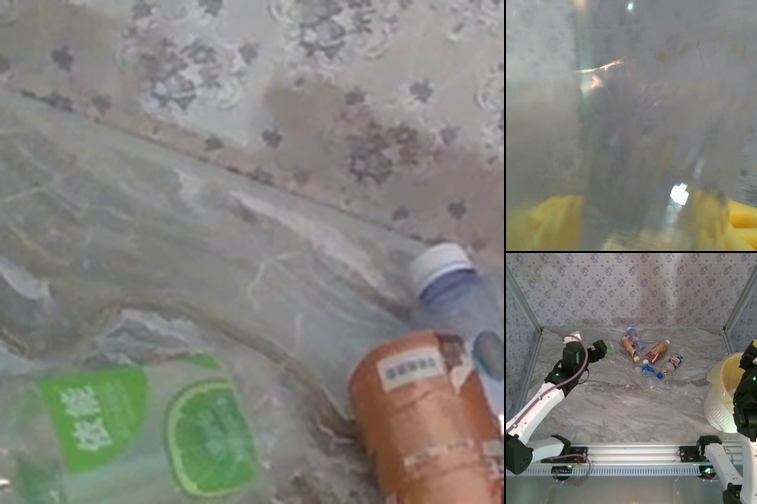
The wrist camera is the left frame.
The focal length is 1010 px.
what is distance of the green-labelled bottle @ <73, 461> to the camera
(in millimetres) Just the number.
347

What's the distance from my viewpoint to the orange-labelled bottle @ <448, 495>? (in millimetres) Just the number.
403

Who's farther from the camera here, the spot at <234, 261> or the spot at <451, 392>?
spot at <234, 261>

